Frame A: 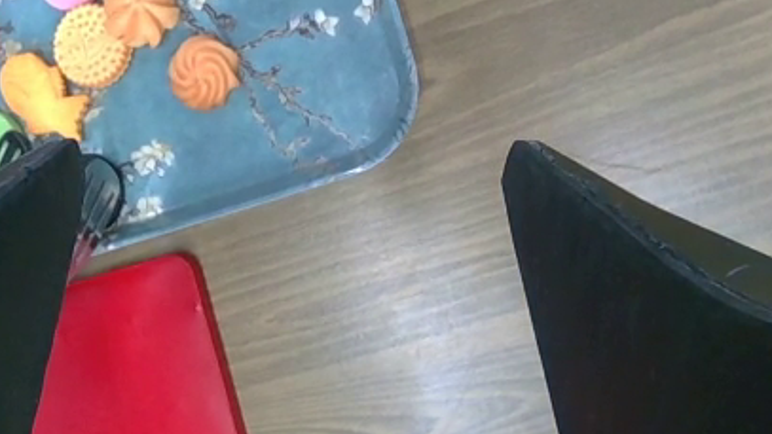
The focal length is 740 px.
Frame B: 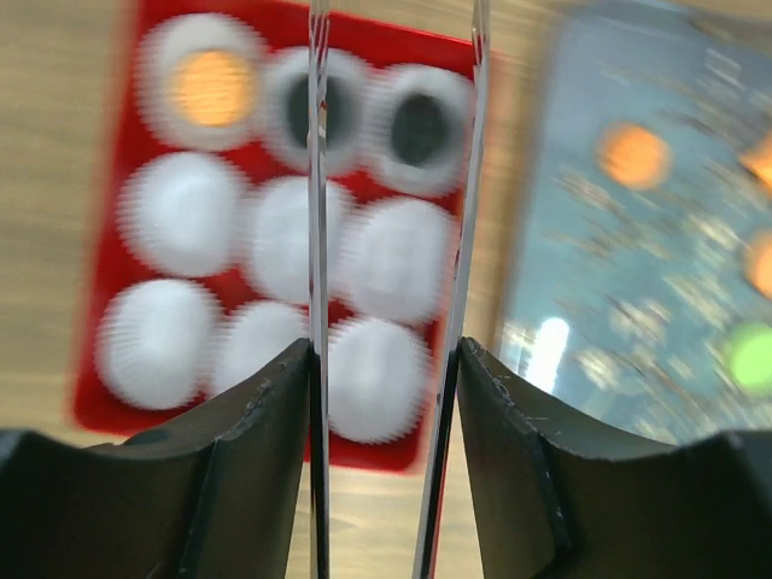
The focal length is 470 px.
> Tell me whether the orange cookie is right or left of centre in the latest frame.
right
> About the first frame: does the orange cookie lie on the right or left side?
left
